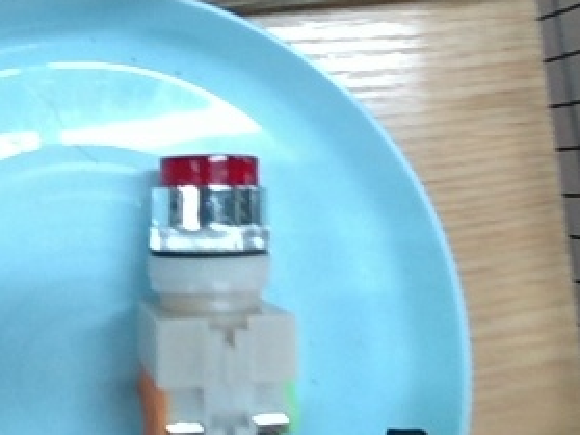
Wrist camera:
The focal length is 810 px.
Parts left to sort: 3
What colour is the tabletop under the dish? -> Light wood brown
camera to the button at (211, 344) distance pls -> 7.6 in
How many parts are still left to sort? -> There are 3 parts left to sort.
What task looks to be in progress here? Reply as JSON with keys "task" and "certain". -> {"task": "possibly picking up or placing a push-button switch on a plate", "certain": false}
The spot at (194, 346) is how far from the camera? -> 7.5 in
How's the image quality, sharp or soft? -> Soft, slightly blurry
